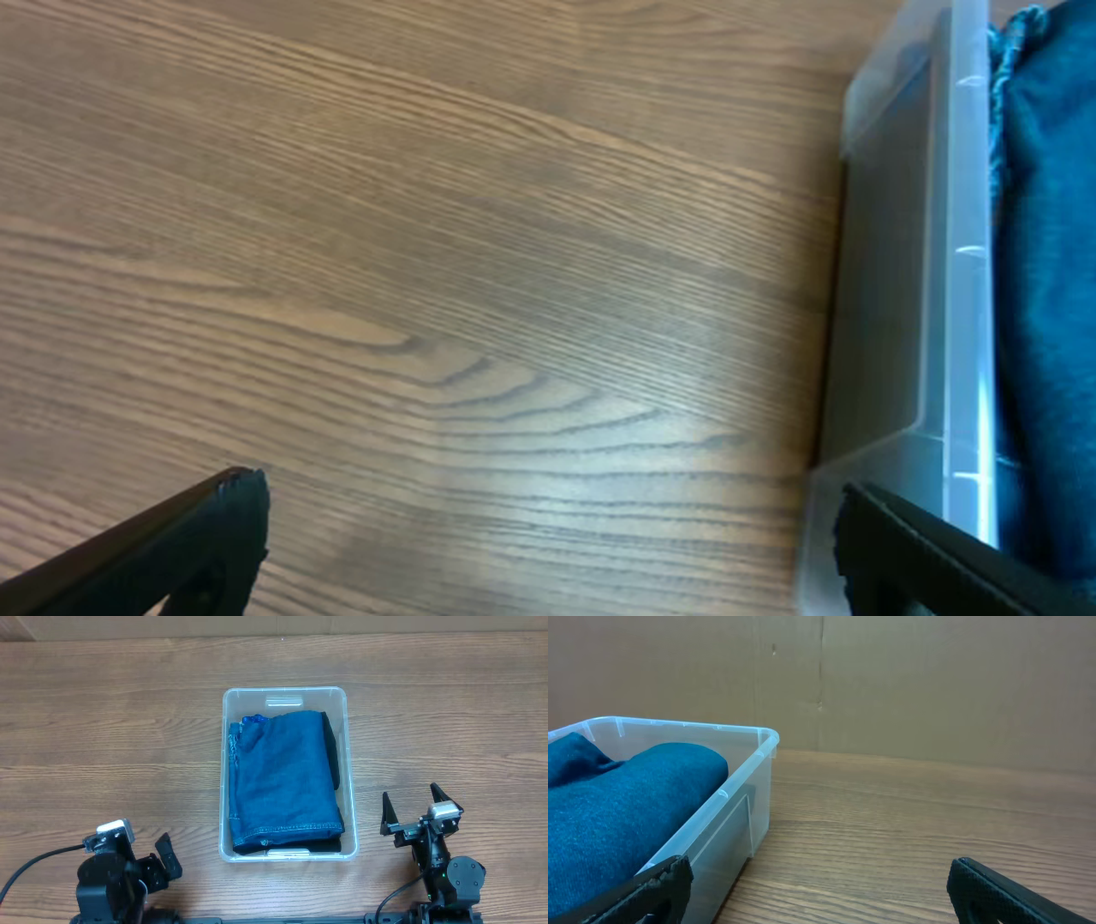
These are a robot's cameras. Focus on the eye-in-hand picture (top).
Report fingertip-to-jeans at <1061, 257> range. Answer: About 9.6 inches
